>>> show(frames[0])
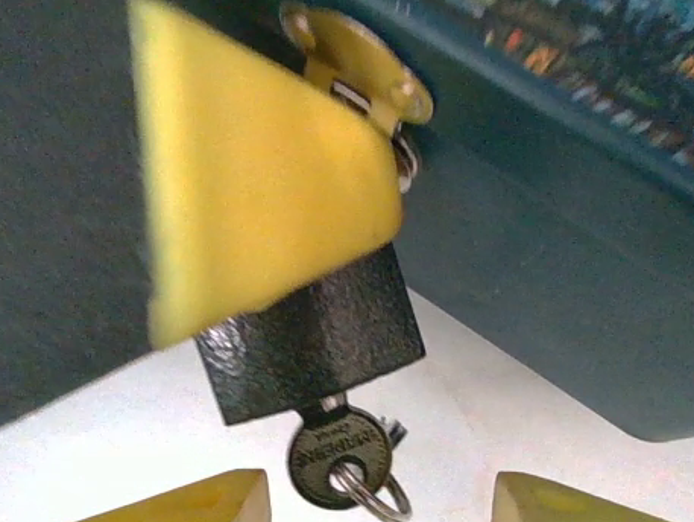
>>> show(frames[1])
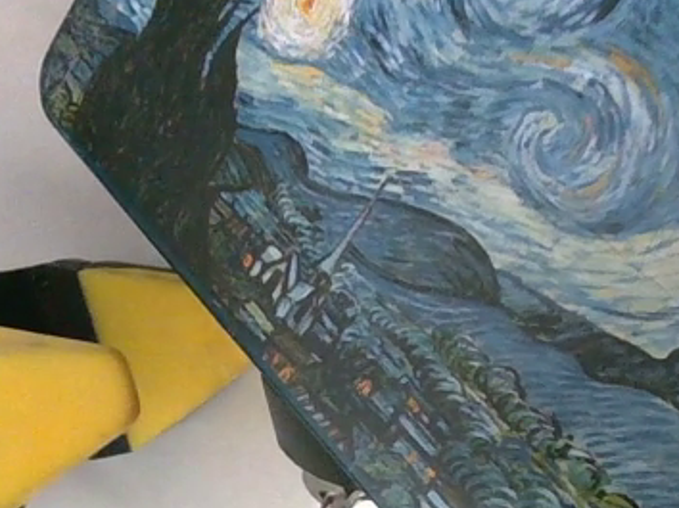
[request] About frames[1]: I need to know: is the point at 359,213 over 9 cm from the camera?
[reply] Yes
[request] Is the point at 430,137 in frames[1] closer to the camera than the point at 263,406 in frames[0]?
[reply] No
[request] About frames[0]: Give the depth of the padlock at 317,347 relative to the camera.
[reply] 8.5 cm
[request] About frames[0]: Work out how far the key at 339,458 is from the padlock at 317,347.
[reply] 1.8 cm
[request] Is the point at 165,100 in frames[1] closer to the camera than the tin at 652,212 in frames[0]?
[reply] No
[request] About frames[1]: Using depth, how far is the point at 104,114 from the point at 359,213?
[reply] 7.5 cm
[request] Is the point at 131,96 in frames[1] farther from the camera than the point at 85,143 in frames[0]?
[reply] Yes
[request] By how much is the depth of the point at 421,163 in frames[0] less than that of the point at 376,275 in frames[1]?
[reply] 4.4 cm
